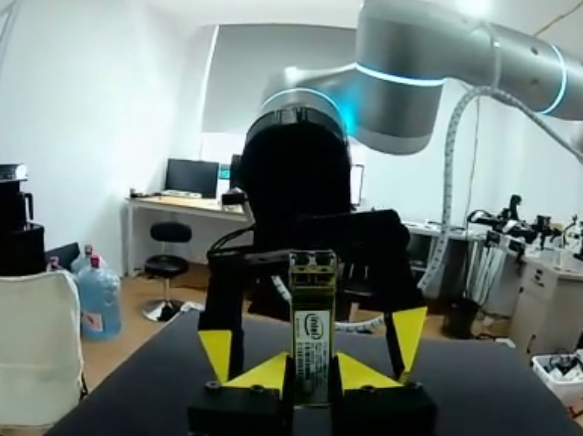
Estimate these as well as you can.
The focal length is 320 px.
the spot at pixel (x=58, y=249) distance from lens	6 feet
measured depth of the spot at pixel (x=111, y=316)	5 feet
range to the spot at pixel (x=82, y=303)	5 feet
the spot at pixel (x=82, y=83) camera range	6 feet
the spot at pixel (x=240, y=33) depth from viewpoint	9 feet
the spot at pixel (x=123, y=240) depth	8 feet
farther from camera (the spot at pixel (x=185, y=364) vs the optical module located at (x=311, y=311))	the spot at pixel (x=185, y=364)
